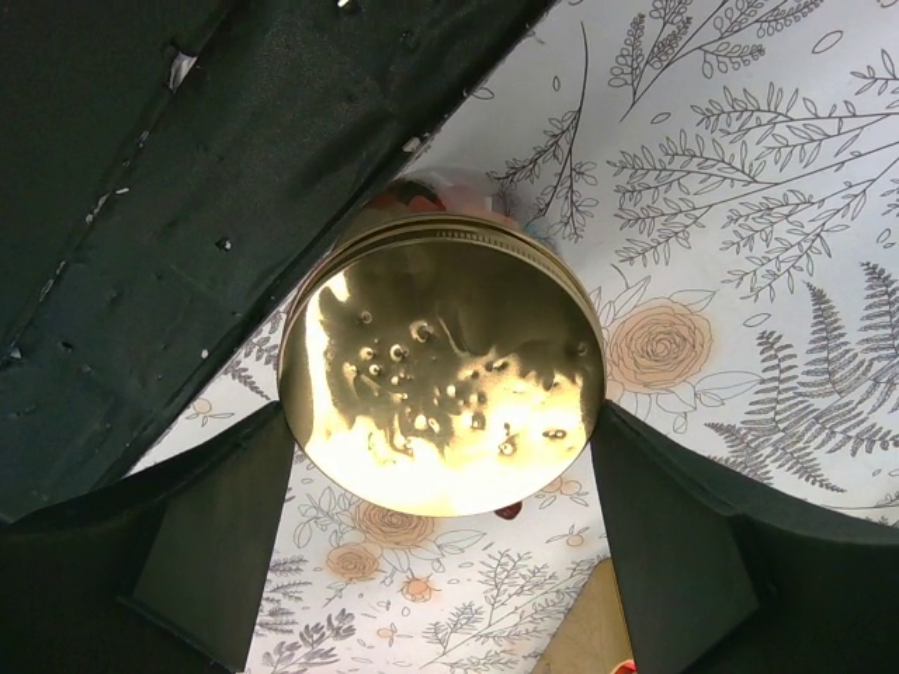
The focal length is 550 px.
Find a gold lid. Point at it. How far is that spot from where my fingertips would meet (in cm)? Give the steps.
Where the fingertips would meet: pixel (444, 414), depth ≈ 14.9 cm
Gold lid: pixel (441, 379), depth ≈ 13.4 cm
Forward = object depth - fingertip depth = 13.4 - 14.9 = -1.5 cm
Right of the fingertips ≈ -0.1 cm
Down from the fingertips ≈ -1.0 cm
Straight-line distance = √(forward² + right² + down²) = √((-1.5)² + (-0.1)² + (-1.0)²) = 1.8 cm
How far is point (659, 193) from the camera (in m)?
0.179
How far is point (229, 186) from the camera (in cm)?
18.6
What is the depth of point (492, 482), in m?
0.147
